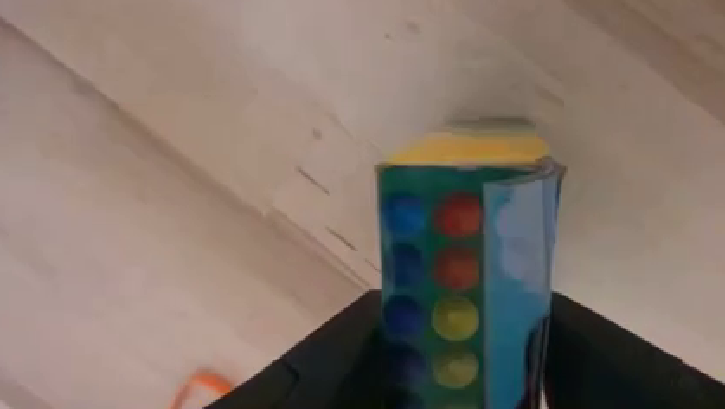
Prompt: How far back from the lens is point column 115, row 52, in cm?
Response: Approx. 20.1cm

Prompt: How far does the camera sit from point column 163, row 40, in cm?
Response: Approx. 19.6cm

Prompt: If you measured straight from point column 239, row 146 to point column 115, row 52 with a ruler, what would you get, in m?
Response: Approx. 0.053m

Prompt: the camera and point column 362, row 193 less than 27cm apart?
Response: Yep

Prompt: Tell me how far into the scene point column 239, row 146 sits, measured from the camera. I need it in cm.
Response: Approx. 19.6cm

